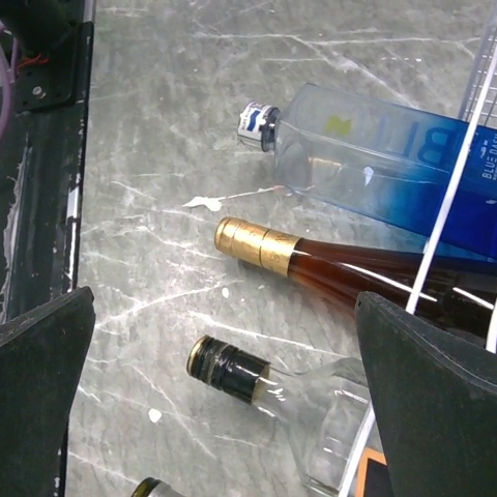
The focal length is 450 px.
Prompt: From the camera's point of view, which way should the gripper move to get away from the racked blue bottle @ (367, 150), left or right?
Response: left

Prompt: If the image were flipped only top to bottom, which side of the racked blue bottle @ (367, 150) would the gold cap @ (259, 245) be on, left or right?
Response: left

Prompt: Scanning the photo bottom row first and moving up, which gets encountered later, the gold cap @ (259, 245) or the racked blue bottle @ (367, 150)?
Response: the racked blue bottle

